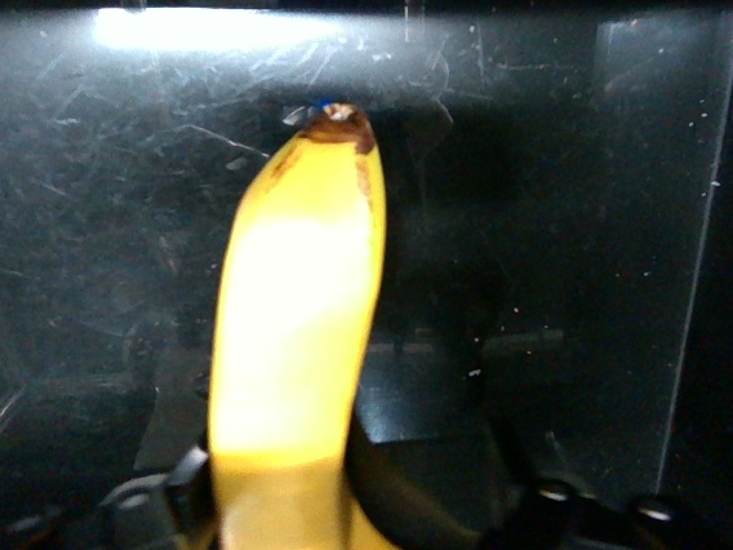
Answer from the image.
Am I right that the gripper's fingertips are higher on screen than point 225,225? no
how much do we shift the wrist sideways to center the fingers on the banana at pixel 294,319 11 mm left
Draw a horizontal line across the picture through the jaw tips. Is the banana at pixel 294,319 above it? yes
